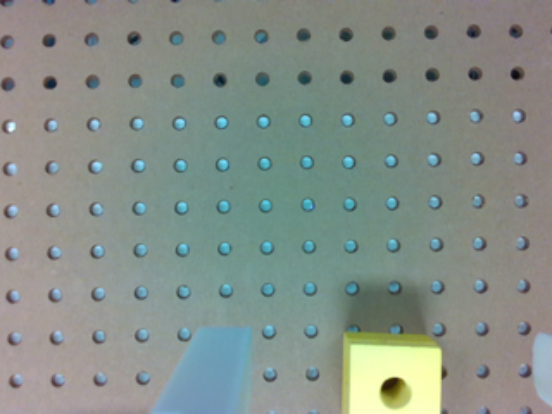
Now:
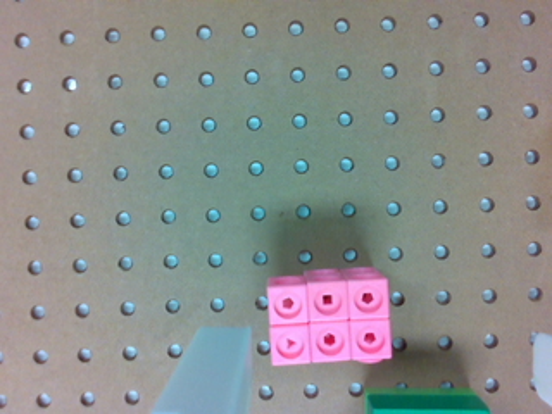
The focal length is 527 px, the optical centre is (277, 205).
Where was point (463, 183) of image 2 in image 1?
[250, 397]
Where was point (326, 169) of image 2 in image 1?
[124, 382]
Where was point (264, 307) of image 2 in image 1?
out of view
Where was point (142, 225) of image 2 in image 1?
out of view
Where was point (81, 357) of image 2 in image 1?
out of view
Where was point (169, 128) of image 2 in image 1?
out of view
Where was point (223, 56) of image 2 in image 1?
[29, 275]
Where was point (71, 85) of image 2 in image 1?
out of view
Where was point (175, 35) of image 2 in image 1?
out of view
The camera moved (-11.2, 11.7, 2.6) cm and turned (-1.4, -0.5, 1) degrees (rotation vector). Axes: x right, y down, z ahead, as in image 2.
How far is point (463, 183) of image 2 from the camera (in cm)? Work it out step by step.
Same point in image 1: (250, 397)
Lens distortion: small
With the camera's turn undone = (250, 397) rotated by (1.4, 0.5, -1) degrees = (258, 383)
Disparity in x = 258 − 463 = -205 px
Pixels from centre = 258 − 277 = -19 px
Depth = (focal length × move right − pixels from centre × move ahead) ÷ disparity = (527 × (-11.2) − (-19) × 2.6) ÷ (-205) = (-5902.4 − (-49.4)) ÷ (-205) = -5853 ÷ (-205) = 28.6 cm
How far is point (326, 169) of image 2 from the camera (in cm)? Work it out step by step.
Same point in image 1: (124, 382)
Lens distortion: small
With the camera's turn undone = (124, 382) rotated by (1.4, 0.5, -1) degrees = (133, 370)
Disparity in y = 370 − 169 = 201 px
Pixels from centre = 370 − 205 = 165 px
Depth = (focal length × move down − pixels from centre × move ahead) ÷ disparity = (527 × 11.7 − 165 × 2.6) ÷ 201 = (6165.9 − 429) ÷ 201 = 5736.9 ÷ 201 = 28.5 cm
